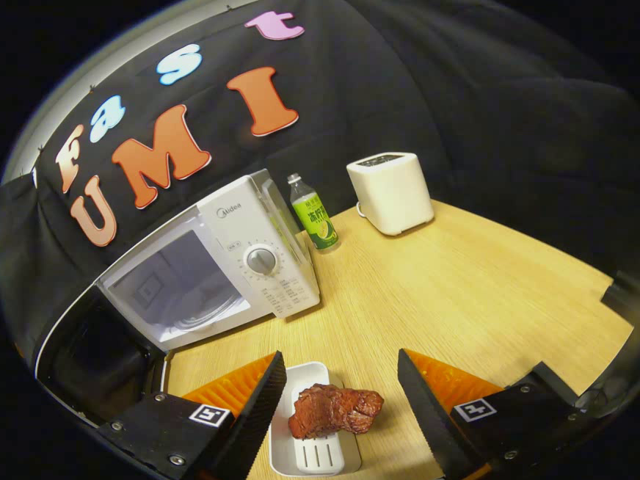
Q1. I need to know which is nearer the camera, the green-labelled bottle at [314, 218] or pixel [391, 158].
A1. pixel [391, 158]

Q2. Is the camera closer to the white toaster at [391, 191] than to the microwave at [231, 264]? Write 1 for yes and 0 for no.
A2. 0

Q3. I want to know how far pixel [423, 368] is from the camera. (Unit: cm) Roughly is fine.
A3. about 10 cm

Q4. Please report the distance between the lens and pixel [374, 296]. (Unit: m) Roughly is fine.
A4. about 0.35 m

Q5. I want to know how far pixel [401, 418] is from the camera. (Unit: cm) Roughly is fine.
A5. about 15 cm

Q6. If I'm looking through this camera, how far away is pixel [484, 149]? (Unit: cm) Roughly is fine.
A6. about 59 cm

